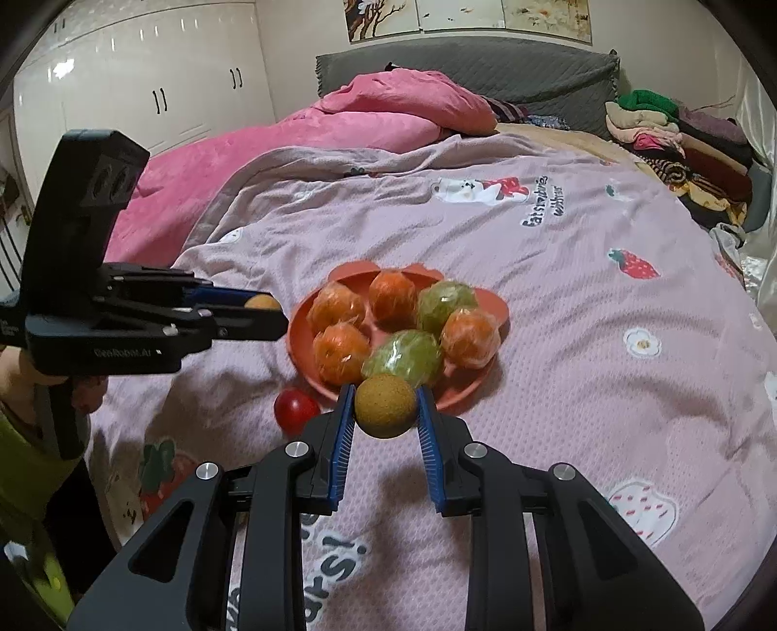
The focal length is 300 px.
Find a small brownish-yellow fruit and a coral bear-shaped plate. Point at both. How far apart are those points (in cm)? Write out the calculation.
Small brownish-yellow fruit: pixel (387, 408), depth ~ 10.4 cm
Coral bear-shaped plate: pixel (457, 384), depth ~ 18.2 cm
Offset across the image ~ 4.6 cm
Depth offset = 18.2 - 10.4 = 7.8 cm
Straight-line distance = sqrt(offset across the image**2 + depth offset**2) = sqrt(4.6**2 + 7.8**2) = 9.1 cm
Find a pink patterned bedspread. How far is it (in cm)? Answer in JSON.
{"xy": [400, 110], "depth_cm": 72.6}
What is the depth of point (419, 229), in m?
0.323
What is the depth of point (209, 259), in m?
0.337
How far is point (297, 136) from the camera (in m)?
0.474
